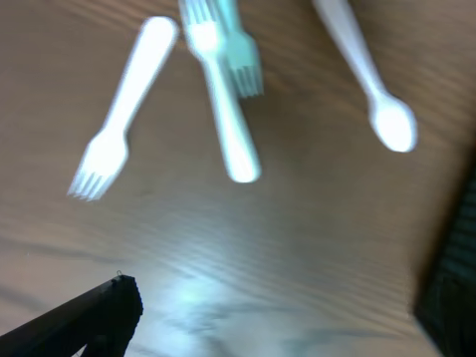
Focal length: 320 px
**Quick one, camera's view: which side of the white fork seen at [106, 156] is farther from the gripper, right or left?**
left

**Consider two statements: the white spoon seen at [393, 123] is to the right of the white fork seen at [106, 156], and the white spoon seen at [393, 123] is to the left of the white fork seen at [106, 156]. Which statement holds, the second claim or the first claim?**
the first claim

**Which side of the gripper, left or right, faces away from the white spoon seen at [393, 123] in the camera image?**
left

